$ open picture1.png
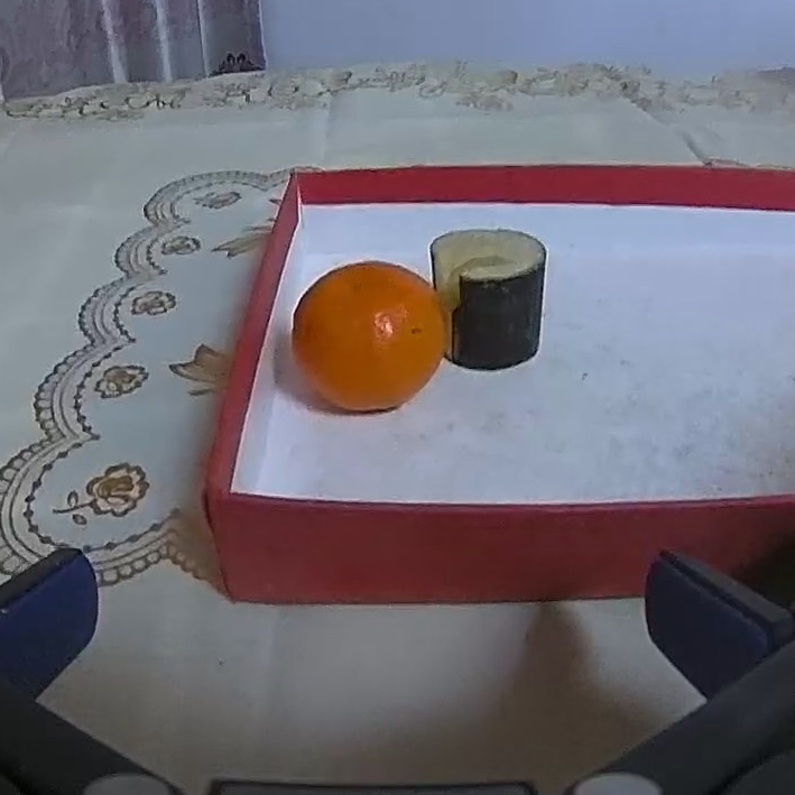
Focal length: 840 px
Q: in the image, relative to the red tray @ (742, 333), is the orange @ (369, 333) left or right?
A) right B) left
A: B
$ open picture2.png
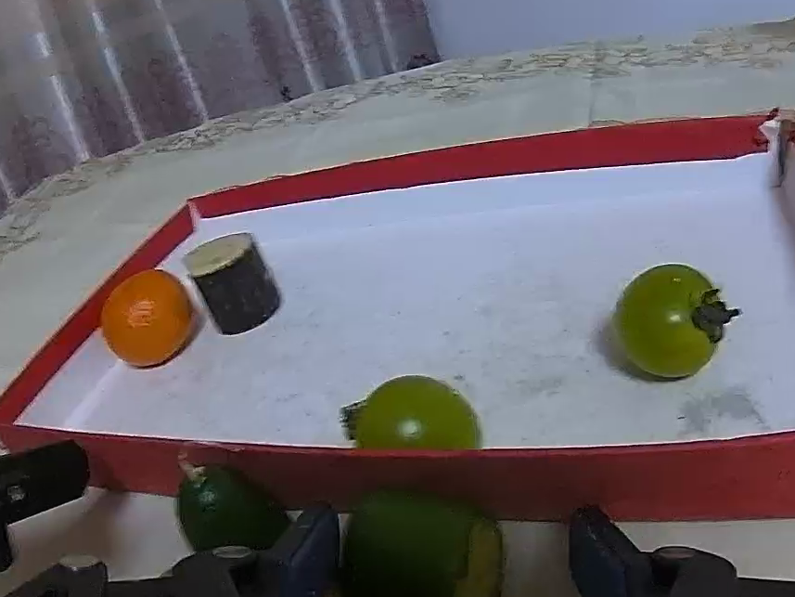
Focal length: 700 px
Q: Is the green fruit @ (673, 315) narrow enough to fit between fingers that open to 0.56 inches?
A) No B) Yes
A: A
